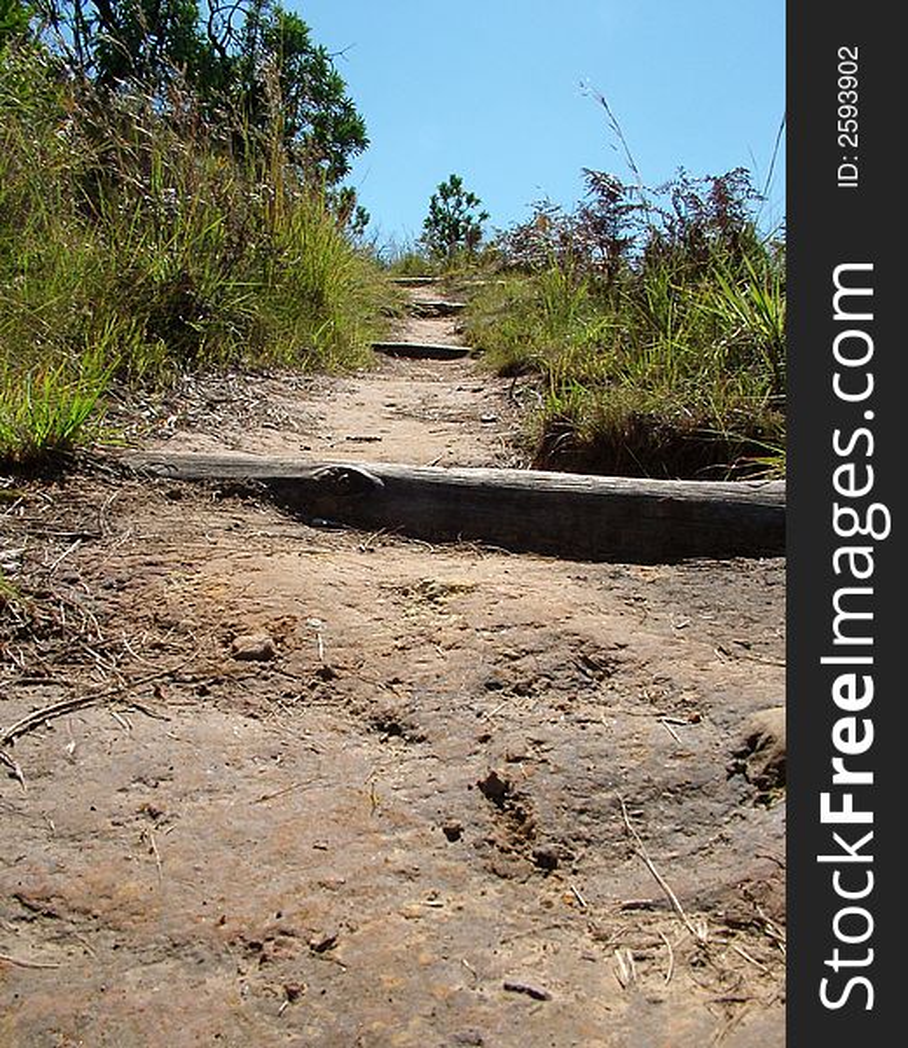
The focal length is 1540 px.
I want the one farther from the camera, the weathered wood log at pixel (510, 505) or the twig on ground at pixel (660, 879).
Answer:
The weathered wood log.
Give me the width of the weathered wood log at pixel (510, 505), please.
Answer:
0.13 m.
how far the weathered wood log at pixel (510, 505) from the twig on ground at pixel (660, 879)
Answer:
0.96 m.
